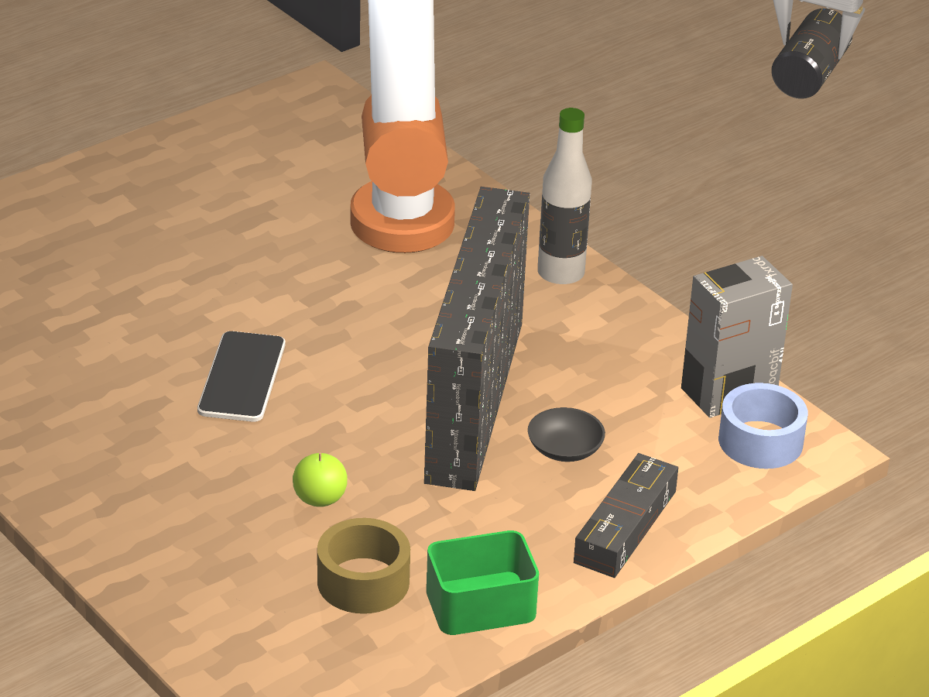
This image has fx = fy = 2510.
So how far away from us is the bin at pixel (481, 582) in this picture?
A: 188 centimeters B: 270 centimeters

B: 270 centimeters

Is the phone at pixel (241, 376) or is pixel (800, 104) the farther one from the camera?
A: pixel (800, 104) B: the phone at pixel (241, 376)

A: pixel (800, 104)

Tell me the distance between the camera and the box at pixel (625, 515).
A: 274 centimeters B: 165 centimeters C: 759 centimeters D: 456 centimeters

A: 274 centimeters

